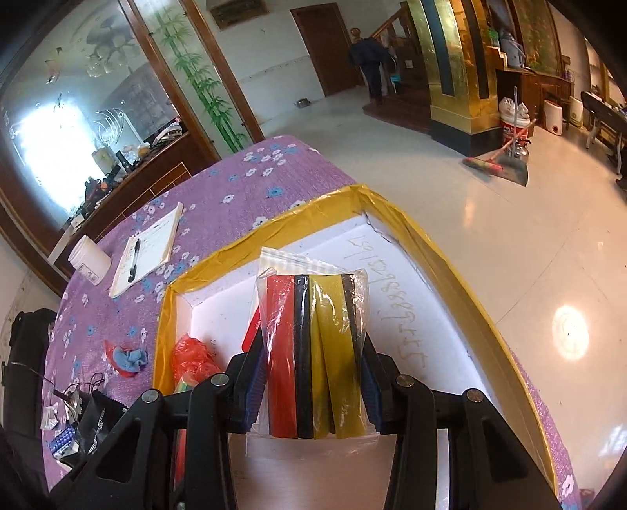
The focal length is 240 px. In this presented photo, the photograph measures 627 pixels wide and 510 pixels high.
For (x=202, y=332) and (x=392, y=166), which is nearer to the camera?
(x=202, y=332)

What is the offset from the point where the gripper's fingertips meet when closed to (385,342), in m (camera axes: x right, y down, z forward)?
(0.051, 0.013, 0.026)

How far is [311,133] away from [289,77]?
1987 millimetres

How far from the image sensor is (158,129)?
2.874ft

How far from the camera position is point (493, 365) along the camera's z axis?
9.5 cm

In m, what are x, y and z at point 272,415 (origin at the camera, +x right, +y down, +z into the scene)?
(-0.017, 0.066, 0.096)

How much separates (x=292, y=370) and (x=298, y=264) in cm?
10.8

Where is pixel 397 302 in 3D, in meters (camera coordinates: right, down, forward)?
(0.065, 0.023, 0.169)

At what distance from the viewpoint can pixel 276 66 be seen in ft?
10.055

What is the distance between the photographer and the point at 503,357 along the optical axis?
3.34 inches

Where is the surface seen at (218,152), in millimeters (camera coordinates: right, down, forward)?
(-498, -642, 1130)

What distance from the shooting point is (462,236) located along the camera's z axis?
107.2 cm

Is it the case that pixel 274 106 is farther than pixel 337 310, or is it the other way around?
pixel 274 106

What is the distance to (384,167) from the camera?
64.81 inches

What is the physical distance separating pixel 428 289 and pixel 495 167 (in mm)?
1729

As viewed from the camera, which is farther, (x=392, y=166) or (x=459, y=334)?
(x=392, y=166)

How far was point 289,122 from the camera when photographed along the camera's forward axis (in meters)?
3.196

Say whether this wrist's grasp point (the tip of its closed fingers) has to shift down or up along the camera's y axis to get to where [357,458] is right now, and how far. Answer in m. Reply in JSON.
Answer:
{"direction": "down", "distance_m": 0.079}

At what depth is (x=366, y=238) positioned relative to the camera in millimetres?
217

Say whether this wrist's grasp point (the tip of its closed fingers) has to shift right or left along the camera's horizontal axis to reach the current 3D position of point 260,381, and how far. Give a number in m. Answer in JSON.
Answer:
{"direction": "left", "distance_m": 0.022}

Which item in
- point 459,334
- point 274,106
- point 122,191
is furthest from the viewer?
point 274,106

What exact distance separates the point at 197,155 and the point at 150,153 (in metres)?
0.261

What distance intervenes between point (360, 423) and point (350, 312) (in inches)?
2.12

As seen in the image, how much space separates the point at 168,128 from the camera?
33.60 inches

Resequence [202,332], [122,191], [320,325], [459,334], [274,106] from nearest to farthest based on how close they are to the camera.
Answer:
[320,325] → [459,334] → [202,332] → [122,191] → [274,106]

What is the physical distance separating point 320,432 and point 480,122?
2.120m

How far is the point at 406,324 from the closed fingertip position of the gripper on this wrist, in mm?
72
